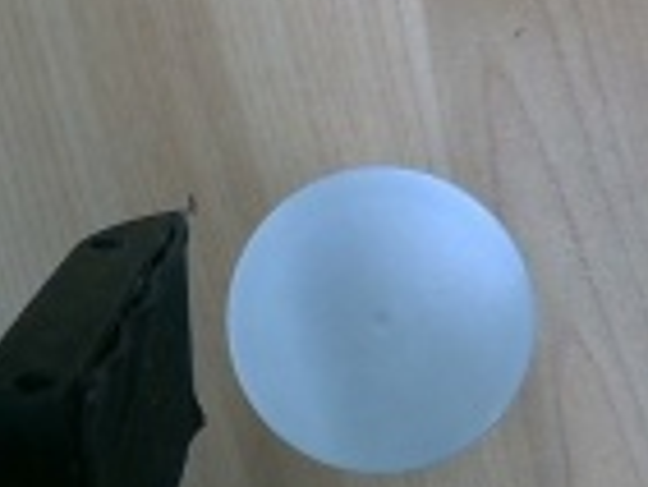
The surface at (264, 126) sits 18.2cm from the camera.
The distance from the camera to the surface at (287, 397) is 13.6cm.
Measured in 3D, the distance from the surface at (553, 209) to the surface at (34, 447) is 12.7cm.
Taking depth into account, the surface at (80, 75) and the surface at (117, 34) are 1.0cm apart.
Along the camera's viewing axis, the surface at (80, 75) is 18.3cm out.
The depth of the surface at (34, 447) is 7.1cm.
